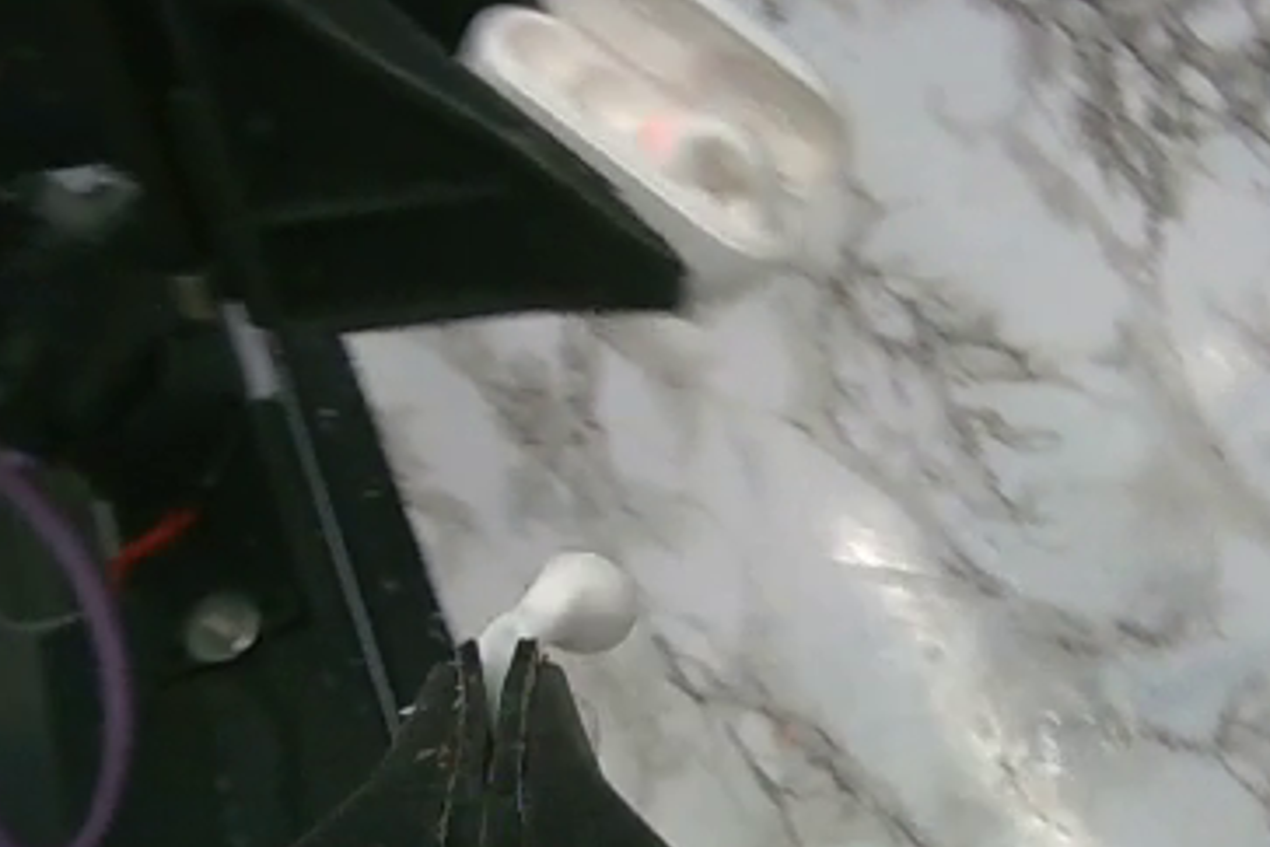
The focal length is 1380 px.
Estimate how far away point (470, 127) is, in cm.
23.3
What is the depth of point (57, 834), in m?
0.505
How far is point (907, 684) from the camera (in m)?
0.439
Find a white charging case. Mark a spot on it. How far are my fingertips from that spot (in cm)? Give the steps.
Where the fingertips would meet: pixel (506, 690), depth ≈ 14.9 cm
White charging case: pixel (641, 64), depth ≈ 24.6 cm
Ahead = object depth - fingertip depth = 24.6 - 14.9 = 9.7 cm
Right of the fingertips ≈ 2.0 cm
Down from the fingertips ≈ -9.9 cm
Straight-line distance = √(ahead² + right² + down²) = √(9.7² + 2.0² + (-9.9)²) = 14.0 cm
